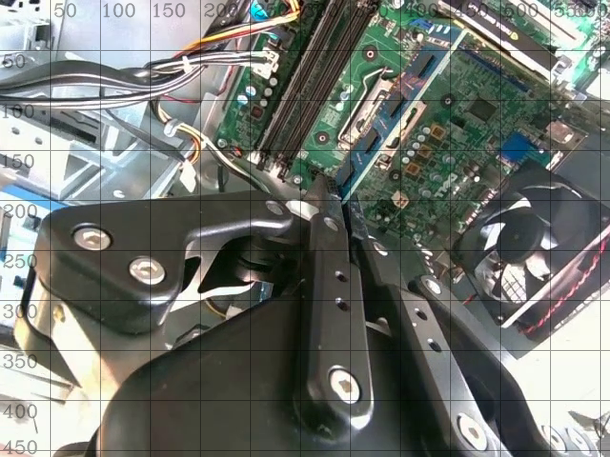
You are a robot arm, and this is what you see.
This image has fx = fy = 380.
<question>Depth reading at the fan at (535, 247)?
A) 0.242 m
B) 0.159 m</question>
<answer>A) 0.242 m</answer>
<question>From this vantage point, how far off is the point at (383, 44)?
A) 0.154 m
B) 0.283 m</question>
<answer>B) 0.283 m</answer>
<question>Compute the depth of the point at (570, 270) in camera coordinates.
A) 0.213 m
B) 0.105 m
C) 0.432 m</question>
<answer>A) 0.213 m</answer>
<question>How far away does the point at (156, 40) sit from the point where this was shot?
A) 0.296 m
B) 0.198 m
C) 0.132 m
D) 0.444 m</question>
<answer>A) 0.296 m</answer>
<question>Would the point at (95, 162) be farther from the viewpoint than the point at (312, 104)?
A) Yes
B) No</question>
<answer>B) No</answer>
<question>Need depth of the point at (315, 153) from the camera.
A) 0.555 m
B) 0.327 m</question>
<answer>B) 0.327 m</answer>
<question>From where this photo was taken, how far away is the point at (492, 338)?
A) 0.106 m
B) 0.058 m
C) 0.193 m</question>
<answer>A) 0.106 m</answer>
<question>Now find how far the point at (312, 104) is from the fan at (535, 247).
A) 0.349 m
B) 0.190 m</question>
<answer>B) 0.190 m</answer>
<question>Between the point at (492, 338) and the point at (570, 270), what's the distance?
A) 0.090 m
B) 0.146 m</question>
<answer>B) 0.146 m</answer>
